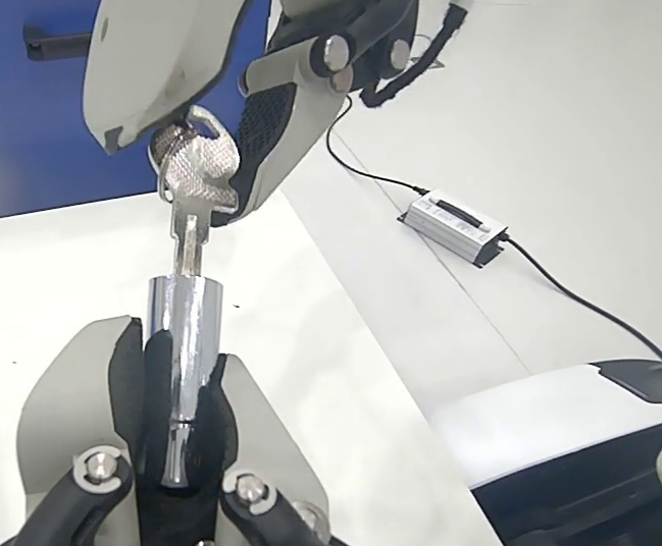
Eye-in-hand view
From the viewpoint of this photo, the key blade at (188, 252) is 13cm away.
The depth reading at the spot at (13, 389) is 37cm.
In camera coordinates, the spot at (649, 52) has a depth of 311cm.
